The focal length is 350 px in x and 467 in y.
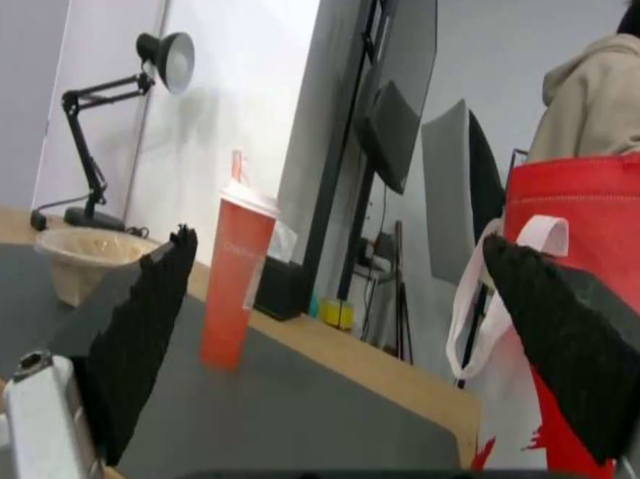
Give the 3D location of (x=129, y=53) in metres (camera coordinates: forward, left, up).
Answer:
(1.131, 0.628, 0.460)

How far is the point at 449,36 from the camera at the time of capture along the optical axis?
274.5cm

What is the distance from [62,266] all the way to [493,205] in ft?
5.962

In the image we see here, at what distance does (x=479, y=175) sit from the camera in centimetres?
169.5

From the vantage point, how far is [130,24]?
1.132 meters

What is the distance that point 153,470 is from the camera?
28.9 centimetres

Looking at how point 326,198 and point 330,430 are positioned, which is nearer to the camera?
point 330,430

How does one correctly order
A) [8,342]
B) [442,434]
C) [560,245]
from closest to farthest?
[560,245]
[8,342]
[442,434]

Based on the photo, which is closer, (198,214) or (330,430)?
(330,430)

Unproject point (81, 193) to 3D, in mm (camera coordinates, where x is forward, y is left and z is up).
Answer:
(1192, 830, 120)

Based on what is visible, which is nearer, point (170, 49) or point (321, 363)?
point (321, 363)

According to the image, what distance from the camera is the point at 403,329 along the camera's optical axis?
2.654 m

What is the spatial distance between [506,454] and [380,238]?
7.660 ft

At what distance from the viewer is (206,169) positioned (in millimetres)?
1032

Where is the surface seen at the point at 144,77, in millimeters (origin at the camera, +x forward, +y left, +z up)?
(922, 469, 327)

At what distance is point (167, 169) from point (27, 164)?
0.618 metres

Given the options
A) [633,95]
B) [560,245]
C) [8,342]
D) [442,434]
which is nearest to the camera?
[560,245]

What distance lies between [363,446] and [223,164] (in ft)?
2.498

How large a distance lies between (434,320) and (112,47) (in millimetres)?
2482

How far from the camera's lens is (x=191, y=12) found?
106.0 centimetres

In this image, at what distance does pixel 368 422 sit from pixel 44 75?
1444mm

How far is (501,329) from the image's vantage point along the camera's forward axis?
27.4cm

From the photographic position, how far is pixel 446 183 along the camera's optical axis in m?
1.798
